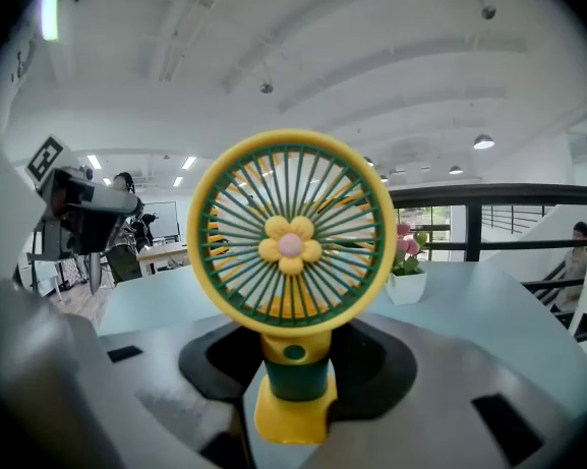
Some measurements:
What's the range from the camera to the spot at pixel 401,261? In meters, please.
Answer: 0.23
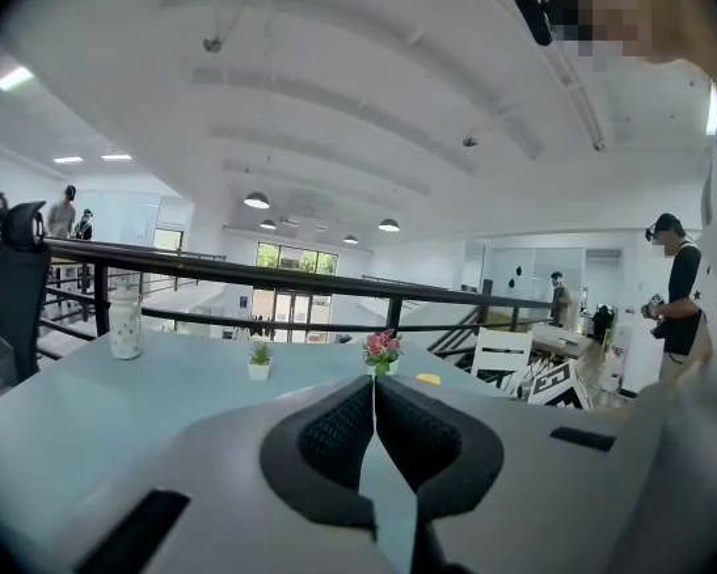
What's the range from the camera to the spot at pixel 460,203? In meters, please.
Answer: 4.21
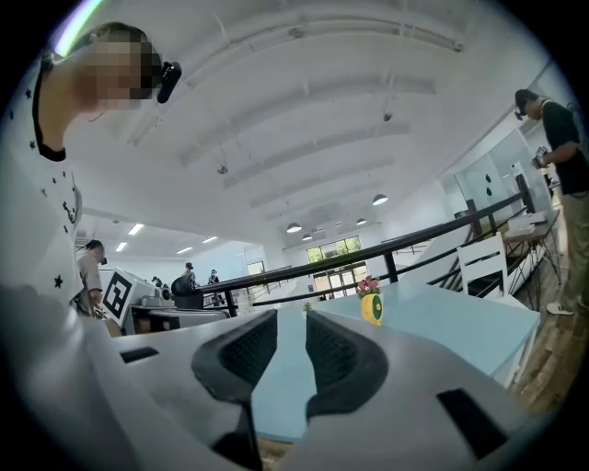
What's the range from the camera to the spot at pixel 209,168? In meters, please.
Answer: 2.70
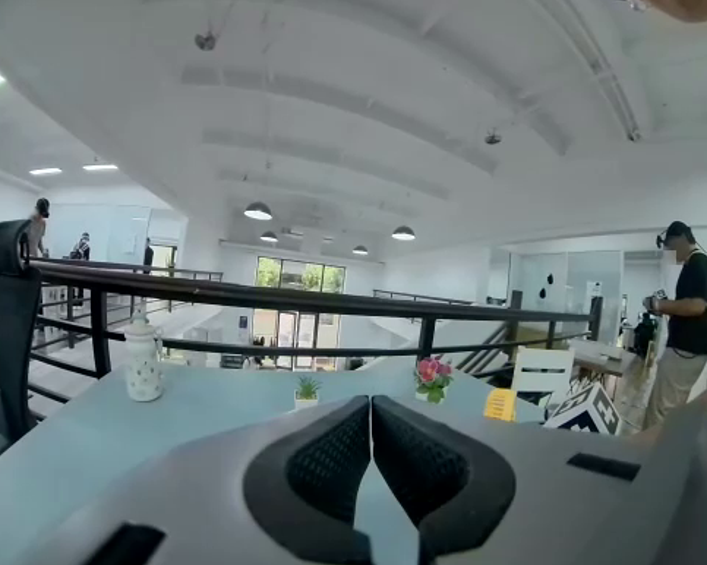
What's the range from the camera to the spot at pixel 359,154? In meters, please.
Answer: 4.00
